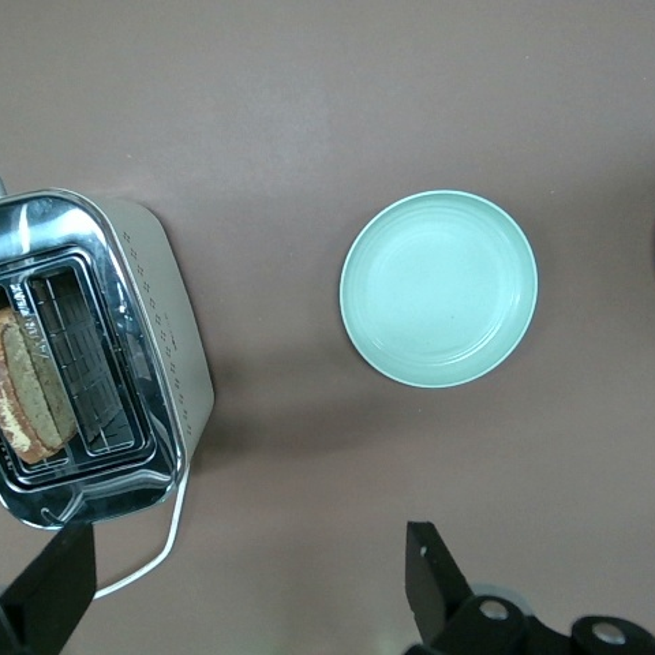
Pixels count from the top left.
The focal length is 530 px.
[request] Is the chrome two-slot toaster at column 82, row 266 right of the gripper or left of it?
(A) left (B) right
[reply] A
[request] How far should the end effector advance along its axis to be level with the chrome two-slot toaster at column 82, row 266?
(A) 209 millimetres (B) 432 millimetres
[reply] A
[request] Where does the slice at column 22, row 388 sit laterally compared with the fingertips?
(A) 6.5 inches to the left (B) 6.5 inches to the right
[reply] A
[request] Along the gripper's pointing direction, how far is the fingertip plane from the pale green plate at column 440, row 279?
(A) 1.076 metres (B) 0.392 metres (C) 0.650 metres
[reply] B
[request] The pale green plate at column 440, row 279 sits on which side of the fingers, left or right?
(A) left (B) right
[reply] B
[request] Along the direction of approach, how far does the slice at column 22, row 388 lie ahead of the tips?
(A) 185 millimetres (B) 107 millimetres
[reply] A
